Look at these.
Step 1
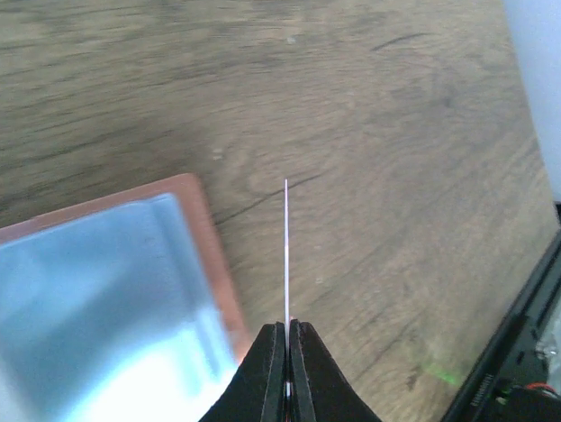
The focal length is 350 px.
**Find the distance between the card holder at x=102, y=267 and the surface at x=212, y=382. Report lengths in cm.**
6.2

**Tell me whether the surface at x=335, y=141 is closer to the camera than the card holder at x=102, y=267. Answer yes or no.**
no

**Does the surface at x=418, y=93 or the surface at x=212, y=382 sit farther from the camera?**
surface at x=418, y=93

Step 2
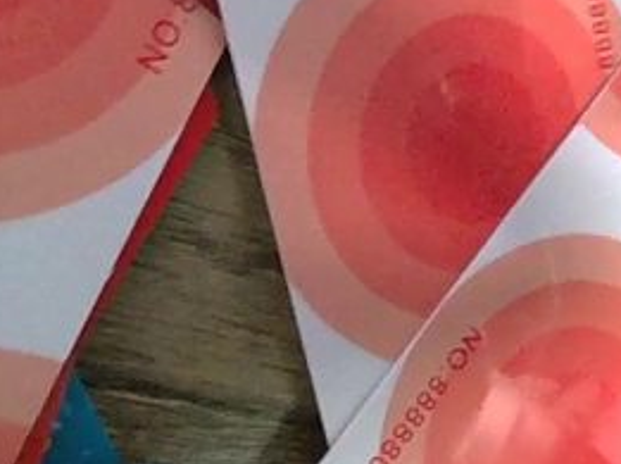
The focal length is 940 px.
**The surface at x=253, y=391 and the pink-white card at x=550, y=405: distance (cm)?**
3.8

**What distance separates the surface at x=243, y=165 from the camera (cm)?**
10.4

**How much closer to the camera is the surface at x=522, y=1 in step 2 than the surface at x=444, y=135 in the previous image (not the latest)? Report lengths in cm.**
16.4

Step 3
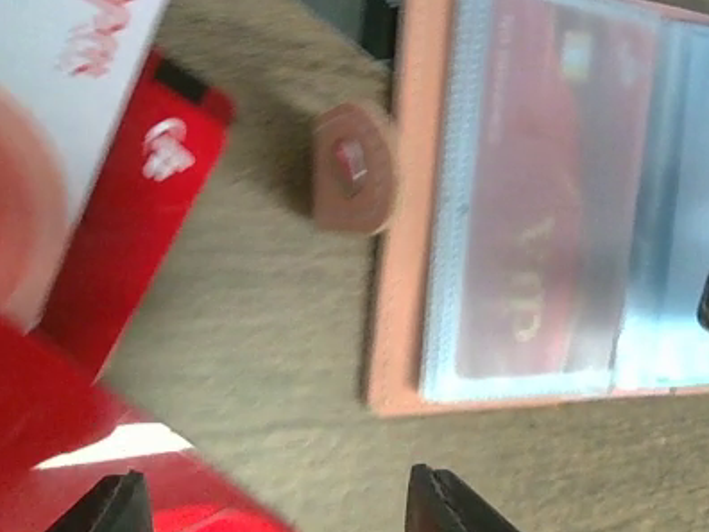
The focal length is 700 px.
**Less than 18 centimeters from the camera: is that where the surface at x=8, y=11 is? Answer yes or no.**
yes

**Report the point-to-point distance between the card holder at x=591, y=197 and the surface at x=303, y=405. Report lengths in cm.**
8.5

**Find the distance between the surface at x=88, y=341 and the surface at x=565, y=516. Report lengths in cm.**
14.1

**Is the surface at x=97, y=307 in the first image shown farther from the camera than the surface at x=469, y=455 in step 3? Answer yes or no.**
no

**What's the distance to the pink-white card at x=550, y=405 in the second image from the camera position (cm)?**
11.7

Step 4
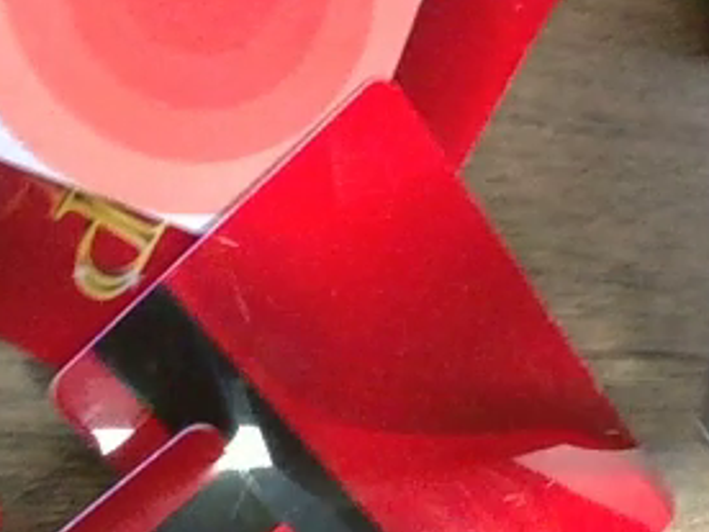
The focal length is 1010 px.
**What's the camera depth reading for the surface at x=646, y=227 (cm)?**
14.6

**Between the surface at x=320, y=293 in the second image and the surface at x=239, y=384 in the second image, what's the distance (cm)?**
1.4

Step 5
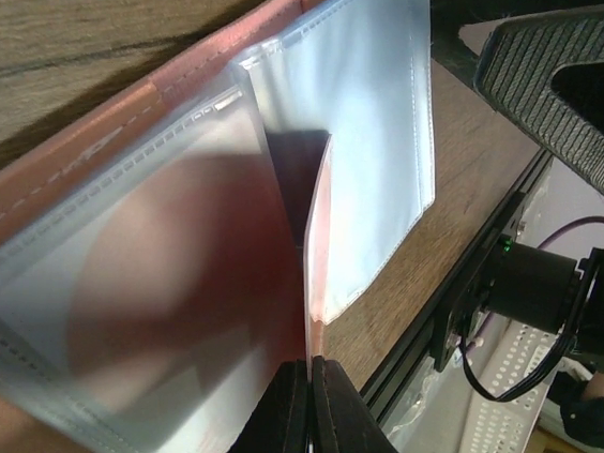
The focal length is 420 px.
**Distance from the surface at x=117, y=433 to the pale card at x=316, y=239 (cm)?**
6.4

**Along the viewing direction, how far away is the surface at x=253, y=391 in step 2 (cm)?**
10.7

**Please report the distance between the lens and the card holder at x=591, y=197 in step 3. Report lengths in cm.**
17.5

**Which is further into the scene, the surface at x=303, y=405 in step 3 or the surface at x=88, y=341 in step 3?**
surface at x=303, y=405 in step 3

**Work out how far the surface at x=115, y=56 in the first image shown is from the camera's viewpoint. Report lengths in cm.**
13.9

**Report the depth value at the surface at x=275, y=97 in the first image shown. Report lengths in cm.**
18.2

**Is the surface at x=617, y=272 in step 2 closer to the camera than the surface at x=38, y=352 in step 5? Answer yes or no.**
no

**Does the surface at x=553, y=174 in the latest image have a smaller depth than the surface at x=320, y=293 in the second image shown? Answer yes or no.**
no

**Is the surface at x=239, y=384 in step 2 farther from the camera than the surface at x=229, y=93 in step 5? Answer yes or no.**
yes

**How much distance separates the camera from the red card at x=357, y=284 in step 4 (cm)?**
12.3

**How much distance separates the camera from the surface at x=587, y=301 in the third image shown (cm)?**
17.9

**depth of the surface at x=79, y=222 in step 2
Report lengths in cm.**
9.4

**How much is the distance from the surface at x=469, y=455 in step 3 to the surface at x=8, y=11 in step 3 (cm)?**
14.2

